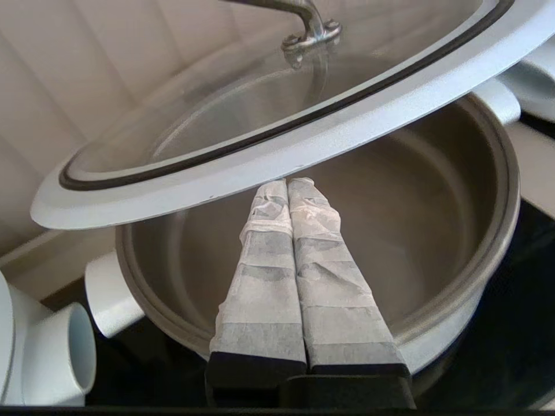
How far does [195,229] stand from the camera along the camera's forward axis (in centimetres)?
40.3

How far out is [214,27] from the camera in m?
0.449

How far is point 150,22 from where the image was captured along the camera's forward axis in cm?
41.4

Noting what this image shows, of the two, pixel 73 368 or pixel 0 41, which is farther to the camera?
pixel 0 41

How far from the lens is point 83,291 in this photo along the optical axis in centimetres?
42.9

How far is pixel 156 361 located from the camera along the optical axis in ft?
1.166

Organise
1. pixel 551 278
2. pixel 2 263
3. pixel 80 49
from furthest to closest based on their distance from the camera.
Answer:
pixel 2 263
pixel 80 49
pixel 551 278

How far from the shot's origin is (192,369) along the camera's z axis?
0.340 m

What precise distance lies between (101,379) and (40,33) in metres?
0.356

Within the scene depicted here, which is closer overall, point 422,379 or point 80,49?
point 422,379

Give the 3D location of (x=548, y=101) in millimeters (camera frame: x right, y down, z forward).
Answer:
(267, -105, 386)

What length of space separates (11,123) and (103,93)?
0.106 meters

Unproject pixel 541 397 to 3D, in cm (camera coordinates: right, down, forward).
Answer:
(19.6, 14.1, 28.7)

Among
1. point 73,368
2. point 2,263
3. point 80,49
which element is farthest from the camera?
point 2,263

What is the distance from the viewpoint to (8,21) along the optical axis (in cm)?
35.3

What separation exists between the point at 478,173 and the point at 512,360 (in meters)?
0.152

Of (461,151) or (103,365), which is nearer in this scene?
(461,151)

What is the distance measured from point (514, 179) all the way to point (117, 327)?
1.023 feet

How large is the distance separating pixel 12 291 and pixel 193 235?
0.172 metres

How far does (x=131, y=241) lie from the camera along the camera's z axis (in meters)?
0.303

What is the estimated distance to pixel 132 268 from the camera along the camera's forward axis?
0.290 metres

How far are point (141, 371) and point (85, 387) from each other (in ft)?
0.255

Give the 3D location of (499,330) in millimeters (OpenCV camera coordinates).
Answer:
(185, 103, 321)
